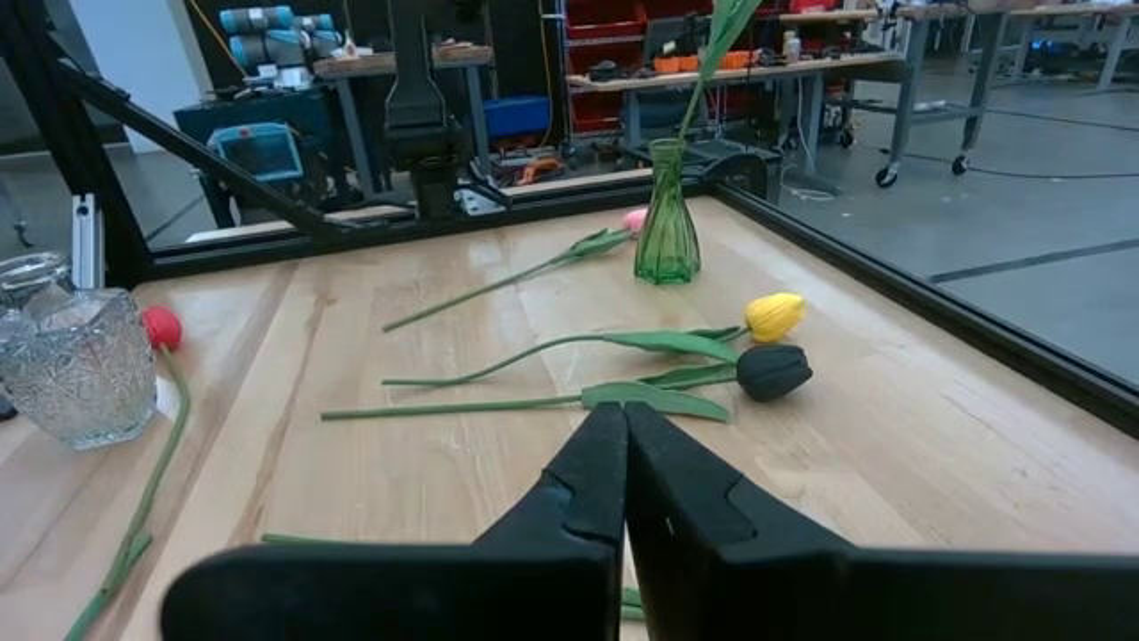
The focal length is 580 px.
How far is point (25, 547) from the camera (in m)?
0.316
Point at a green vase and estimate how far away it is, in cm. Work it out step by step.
Location: (666, 266)
Edges: (667, 139), (667, 283)
Span in pixels = 283 - 139 = 144 px
Physical span ≈ 13.2 cm
Distance = focal length · physical span / span in pixels = 580 · 13.2 / 144 = 53.2 cm
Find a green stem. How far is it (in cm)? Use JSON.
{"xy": [136, 540], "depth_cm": 31.4}
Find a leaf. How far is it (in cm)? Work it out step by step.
Location: (702, 410)
Edges: (582, 393), (720, 406)
Span in pixels = √((720 - 582)² + (406 - 393)²) = 139 px
Physical span ≈ 9.2 cm
Distance = focal length · physical span / span in pixels = 580 · 9.2 / 139 = 38.4 cm
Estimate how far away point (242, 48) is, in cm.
233.3
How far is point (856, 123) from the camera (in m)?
4.296
